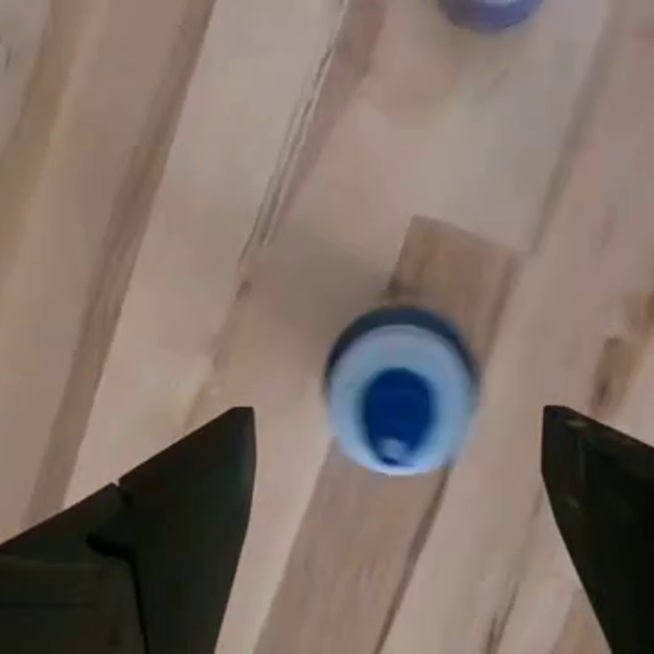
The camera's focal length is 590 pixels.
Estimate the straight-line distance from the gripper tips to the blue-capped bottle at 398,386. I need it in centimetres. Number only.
0.8
